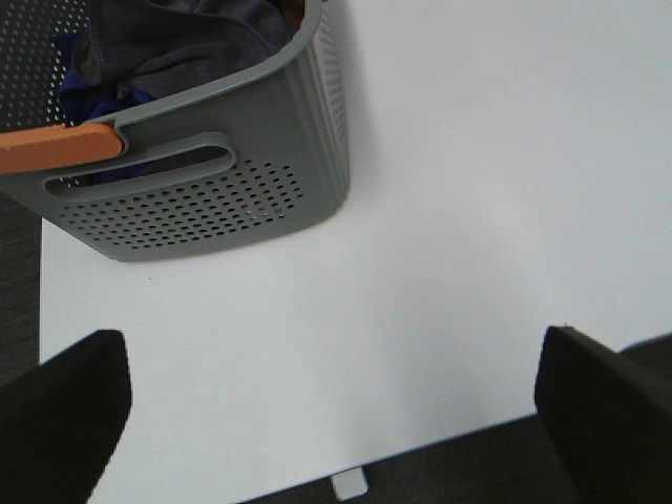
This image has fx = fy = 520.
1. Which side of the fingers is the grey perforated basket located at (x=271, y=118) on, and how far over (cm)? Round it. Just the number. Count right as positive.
-3
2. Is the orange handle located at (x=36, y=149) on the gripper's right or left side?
left
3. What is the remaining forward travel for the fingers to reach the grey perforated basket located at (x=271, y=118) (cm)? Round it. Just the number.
21
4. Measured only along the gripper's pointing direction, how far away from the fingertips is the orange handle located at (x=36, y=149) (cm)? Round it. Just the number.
18
